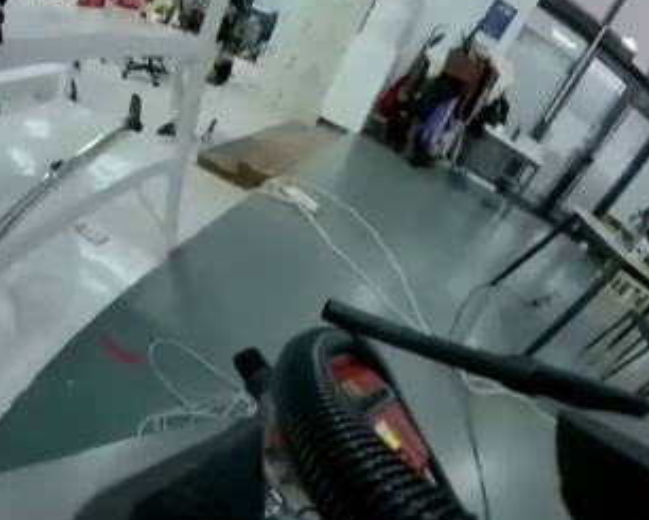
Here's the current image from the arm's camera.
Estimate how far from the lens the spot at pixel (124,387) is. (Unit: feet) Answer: Estimated at 2.6 ft.
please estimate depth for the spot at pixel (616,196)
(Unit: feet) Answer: It's 11.3 ft away.
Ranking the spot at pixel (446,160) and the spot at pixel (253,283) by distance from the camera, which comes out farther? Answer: The spot at pixel (446,160).
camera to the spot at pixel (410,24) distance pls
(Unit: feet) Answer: 9.9 ft from the camera.
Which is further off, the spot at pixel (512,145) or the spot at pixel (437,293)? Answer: The spot at pixel (512,145) is further away.
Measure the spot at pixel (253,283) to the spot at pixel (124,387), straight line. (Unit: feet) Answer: Best guess: 1.9 ft.
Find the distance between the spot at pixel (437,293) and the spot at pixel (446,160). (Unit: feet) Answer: About 9.3 ft apart.
